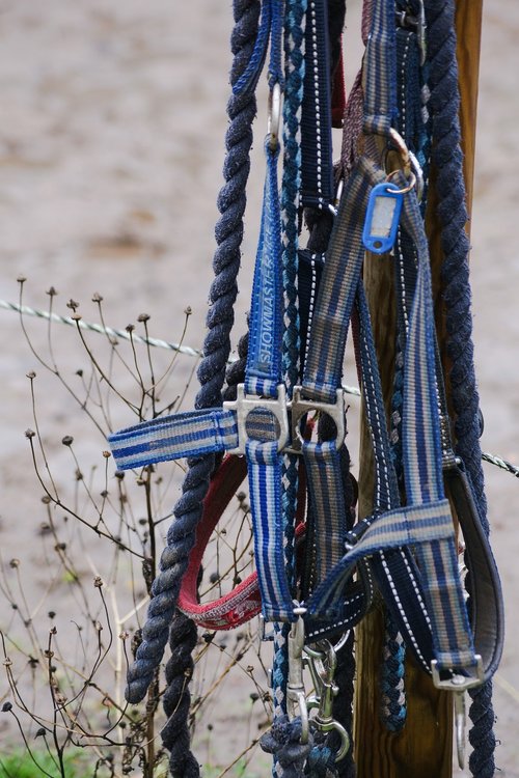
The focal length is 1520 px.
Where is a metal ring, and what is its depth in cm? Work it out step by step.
Pixel: (274, 115)
Endpoints: (272, 150), (276, 81)
Size in the image = √((276 − 272)² + (150 − 81)²) = 69 px
Actual size ≈ 4.8 cm
Depth = focal length × actual size / size in the image = 1520 × 4.8 / 69 = 105.7 cm
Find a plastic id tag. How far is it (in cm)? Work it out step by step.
Pixel: (382, 218)
Endpoints: (376, 253), (388, 182)
Size in the image = √((388 − 376)² + (253 − 182)²) = 72 px
Actual size ≈ 5.1 cm
Depth = focal length × actual size / size in the image = 1520 × 5.1 / 72 = 107.7 cm
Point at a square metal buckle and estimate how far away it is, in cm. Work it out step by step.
Pixel: (258, 405)
Endpoints: (225, 409), (288, 413)
Size in the image = √((288 − 225)² + (413 − 409)²) = 63 px
Actual size ≈ 4.5 cm
Depth = focal length × actual size / size in the image = 1520 × 4.5 / 63 = 108.6 cm
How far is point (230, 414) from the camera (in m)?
1.103
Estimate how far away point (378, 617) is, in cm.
125.9
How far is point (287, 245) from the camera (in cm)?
111.9
